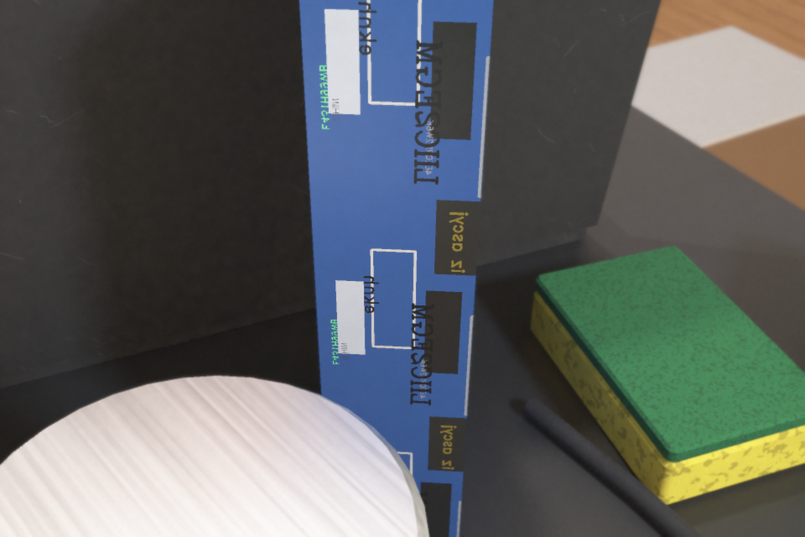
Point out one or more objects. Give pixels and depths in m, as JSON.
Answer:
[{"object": "laptop", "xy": [215, 162], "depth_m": 0.315}]

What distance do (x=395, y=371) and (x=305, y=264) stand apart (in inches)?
5.29

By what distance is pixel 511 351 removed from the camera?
1.199 ft

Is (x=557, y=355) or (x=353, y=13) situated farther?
(x=557, y=355)

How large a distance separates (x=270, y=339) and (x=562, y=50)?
14.8 centimetres

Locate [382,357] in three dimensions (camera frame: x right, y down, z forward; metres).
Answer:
(-0.005, 0.021, 0.234)

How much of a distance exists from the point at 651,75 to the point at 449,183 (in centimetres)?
151.0

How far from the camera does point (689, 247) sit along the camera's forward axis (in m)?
0.420

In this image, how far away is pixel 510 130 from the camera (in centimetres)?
35.8

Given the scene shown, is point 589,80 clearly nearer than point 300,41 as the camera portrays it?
No

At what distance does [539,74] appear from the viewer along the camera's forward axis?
1.131 feet

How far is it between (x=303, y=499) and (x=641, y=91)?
59.11 inches

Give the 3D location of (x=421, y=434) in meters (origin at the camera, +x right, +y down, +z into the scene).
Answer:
(0.005, 0.041, 0.248)

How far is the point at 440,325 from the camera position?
0.744ft

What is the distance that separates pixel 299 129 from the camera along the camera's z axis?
1.047 ft

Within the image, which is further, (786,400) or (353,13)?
(786,400)

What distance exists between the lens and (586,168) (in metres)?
0.390

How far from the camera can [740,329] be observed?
337 mm
